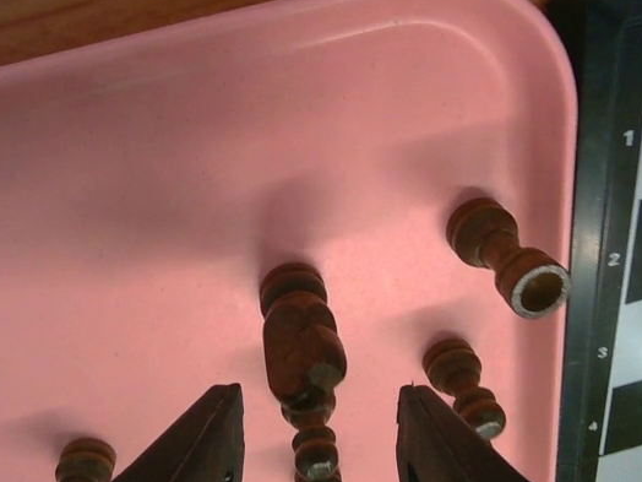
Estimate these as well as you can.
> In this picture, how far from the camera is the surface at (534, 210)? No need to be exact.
120mm
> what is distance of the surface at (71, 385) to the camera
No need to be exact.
126mm
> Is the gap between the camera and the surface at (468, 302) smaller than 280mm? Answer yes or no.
yes
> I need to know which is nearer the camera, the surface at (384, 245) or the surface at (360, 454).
the surface at (384, 245)
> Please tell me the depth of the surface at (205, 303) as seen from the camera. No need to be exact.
122mm
